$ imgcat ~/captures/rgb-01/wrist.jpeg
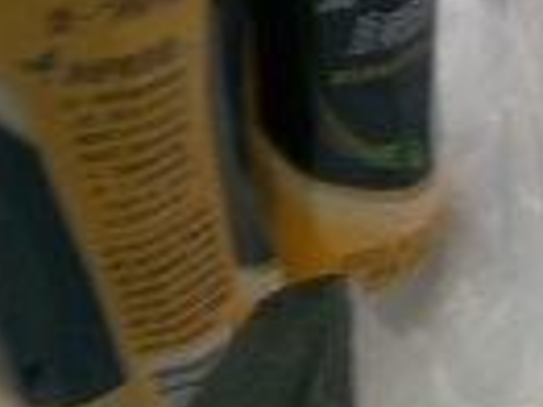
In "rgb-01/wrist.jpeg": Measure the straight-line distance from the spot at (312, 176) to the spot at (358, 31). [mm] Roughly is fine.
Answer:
The distance is about 33 millimetres.
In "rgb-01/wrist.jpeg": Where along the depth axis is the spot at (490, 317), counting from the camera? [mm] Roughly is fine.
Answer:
Somewhere near 208 millimetres.
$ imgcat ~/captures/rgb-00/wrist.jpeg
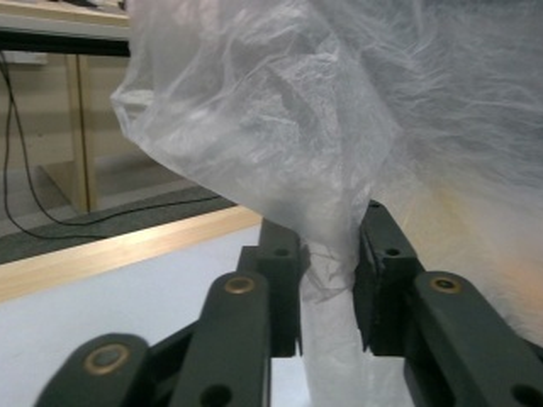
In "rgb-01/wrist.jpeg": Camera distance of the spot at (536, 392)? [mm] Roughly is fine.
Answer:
191 millimetres, roughly.
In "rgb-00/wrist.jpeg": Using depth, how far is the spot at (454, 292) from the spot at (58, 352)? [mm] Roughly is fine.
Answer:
It's about 290 millimetres.
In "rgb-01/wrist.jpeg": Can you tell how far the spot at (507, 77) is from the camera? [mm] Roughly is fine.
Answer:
About 277 millimetres from the camera.
